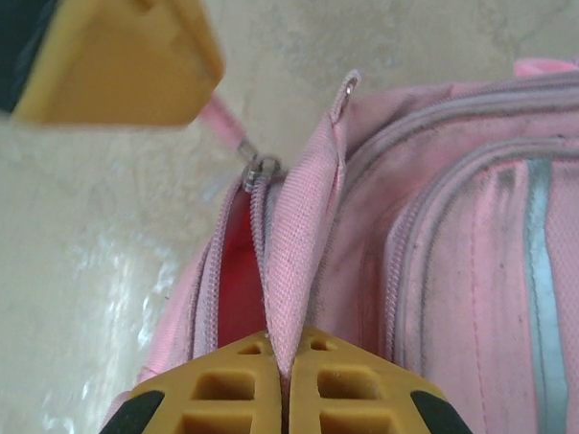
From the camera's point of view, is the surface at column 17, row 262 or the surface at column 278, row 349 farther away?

the surface at column 17, row 262

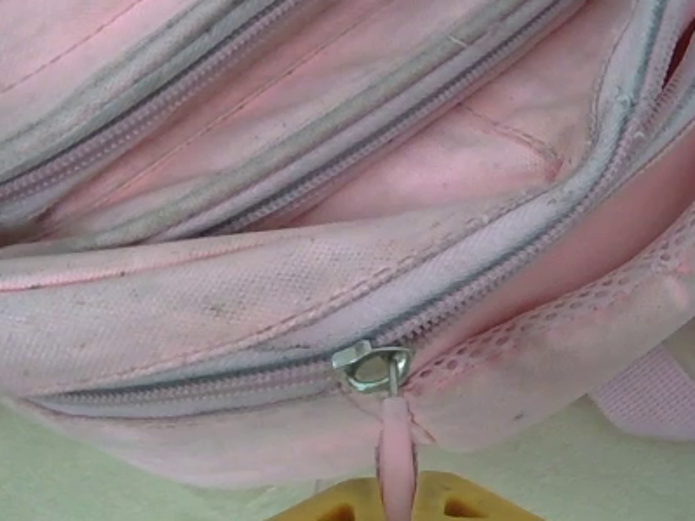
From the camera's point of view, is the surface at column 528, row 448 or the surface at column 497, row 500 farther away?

the surface at column 528, row 448

